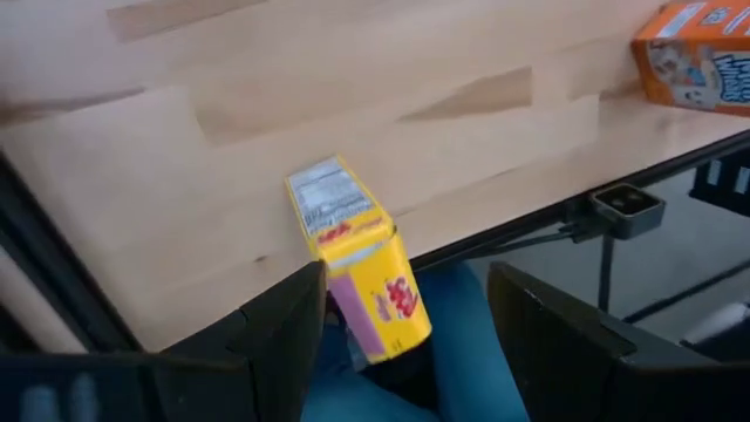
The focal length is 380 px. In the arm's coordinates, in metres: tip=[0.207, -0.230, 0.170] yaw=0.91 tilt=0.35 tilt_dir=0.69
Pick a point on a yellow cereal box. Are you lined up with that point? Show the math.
Yellow cereal box: at (349, 232)
Where the gripper would land: (305, 140)
Offset right in the picture ~ -0.001 m
Offset up in the picture ~ -0.017 m
Picture right, in the arm's axes = (cos(yaw), sin(yaw)) = (cos(0.91), sin(0.91)) = (0.614, 0.790)
Picture up, in the arm's axes = (-sin(yaw), cos(yaw)) = (-0.790, 0.614)
Move = offset right * picture right + offset up * picture up = -0.001 * (0.614, 0.790) + (-0.017) * (-0.790, 0.614) = (0.013, -0.011) m
Goal = tip + move = (0.207, -0.230) + (0.013, -0.011) = (0.220, -0.241) m
Length of the move = sqrt(0.013**2 + (-0.011)**2) = 0.017 m
Lined up (within 0.02 m)? 0.017 < 0.02, so yes
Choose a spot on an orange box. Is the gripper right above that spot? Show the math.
Orange box: at (691, 46)
Where the gripper would land: (305, 140)
Offset right in the picture ~ 0.277 m
Offset up in the picture ~ 0.061 m
Picture right, in the arm's axes = (cos(yaw), sin(yaw)) = (cos(0.91), sin(0.91)) = (0.614, 0.790)
Picture up, in the arm's axes = (-sin(yaw), cos(yaw)) = (-0.790, 0.614)
Move = offset right * picture right + offset up * picture up = 0.277 * (0.614, 0.790) + 0.061 * (-0.790, 0.614) = (0.122, 0.256) m
Goal = tip + move = (0.207, -0.230) + (0.122, 0.256) = (0.329, 0.026) m
Length of the move = sqrt(0.122**2 + 0.256**2) = 0.284 m
Lined up (within 0.02 m)? 0.284 >= 0.02, so no
